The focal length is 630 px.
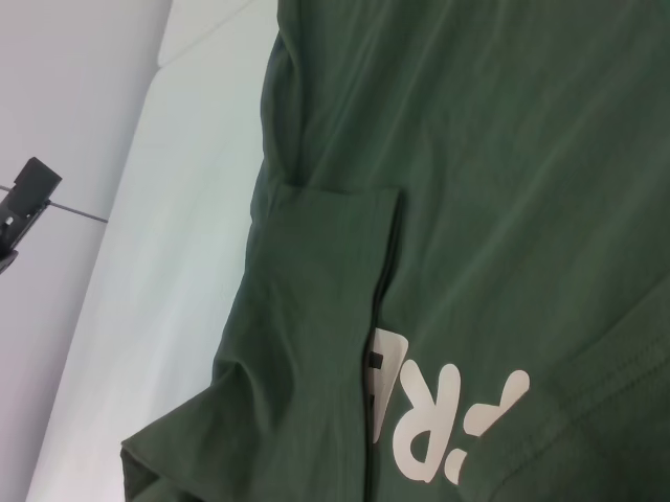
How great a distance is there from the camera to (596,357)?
0.218 m

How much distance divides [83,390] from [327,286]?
0.416 m

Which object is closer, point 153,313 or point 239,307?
point 239,307

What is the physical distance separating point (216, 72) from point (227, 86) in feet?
0.143

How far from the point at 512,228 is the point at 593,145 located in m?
0.044

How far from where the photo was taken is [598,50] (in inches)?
10.03

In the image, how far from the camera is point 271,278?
0.391 meters

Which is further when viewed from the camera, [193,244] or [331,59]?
[193,244]

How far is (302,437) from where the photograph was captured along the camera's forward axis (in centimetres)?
32.8

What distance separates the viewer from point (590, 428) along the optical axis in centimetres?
21.2

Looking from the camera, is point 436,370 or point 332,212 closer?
point 436,370

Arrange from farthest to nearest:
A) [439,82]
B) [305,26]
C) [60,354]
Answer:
[60,354] > [305,26] > [439,82]

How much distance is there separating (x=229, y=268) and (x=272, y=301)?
9.2 cm

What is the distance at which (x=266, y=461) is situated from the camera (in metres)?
0.345

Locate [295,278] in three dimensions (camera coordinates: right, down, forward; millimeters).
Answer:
(-27, 14, 375)

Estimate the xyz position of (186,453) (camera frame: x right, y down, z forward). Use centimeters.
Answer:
(-8.5, 11.0, 35.3)

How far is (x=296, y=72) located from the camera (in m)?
0.451

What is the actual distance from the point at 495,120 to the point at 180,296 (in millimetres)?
324

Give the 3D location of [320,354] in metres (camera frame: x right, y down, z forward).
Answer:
(-0.011, 0.052, 0.334)

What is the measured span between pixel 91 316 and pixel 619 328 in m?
0.617

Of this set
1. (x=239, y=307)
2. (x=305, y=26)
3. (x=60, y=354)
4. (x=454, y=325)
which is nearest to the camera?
(x=454, y=325)

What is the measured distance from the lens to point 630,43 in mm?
243

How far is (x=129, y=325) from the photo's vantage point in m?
0.602
